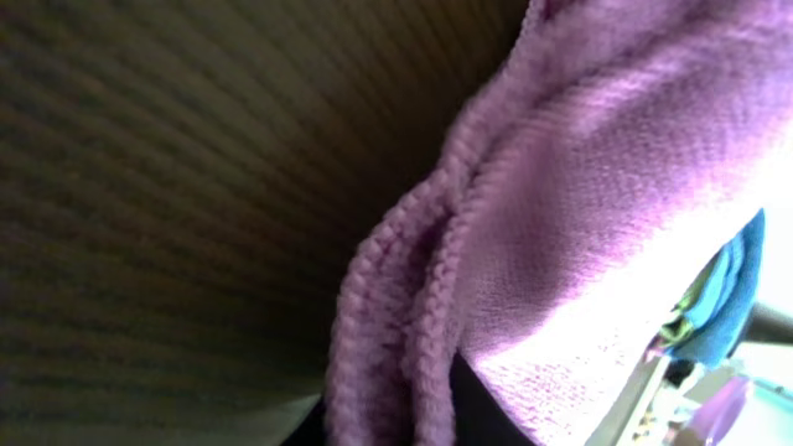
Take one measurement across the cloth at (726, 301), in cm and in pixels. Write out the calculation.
Physical size ≈ 19.6 cm
Opposite edges: (697, 361), (763, 226)
Apparent size = √((763 − 697)² + (361 − 226)²) = 150 px
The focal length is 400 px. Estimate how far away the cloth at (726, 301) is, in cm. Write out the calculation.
Distance = focal length × physical size / apparent size = 400 × 19.6 / 150 = 52.3 cm
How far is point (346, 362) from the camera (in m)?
0.07
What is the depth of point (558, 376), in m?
0.10
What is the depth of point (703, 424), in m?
1.42
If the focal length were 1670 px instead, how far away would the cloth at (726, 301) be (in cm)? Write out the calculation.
Distance = focal length × physical size / apparent size = 1670 × 19.6 / 150 = 218.2 cm
